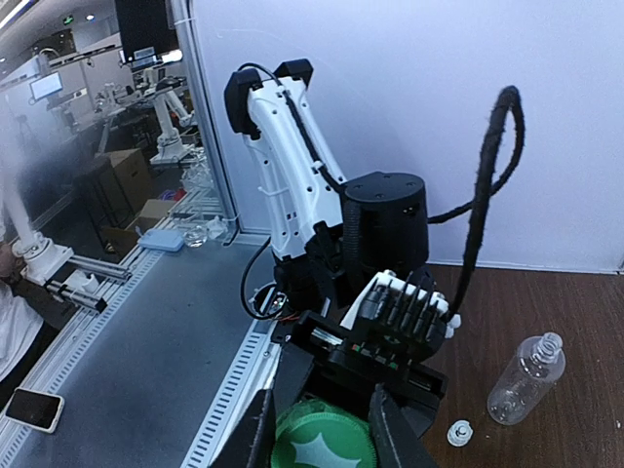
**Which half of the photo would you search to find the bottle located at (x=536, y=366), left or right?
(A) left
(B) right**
B

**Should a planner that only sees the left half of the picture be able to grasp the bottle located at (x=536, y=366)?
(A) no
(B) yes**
A

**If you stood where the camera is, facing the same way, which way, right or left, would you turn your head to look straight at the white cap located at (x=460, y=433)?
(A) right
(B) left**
A

